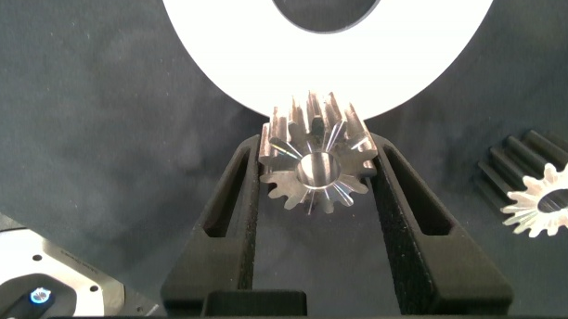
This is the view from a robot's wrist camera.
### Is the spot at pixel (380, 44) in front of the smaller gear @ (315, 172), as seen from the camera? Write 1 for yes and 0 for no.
0

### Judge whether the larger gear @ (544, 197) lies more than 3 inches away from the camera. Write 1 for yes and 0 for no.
1

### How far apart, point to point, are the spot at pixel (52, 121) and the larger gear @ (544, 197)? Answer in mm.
Estimated: 259 millimeters.

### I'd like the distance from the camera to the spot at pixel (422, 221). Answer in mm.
About 89 millimeters.

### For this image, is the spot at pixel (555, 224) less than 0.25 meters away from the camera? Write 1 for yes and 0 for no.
1

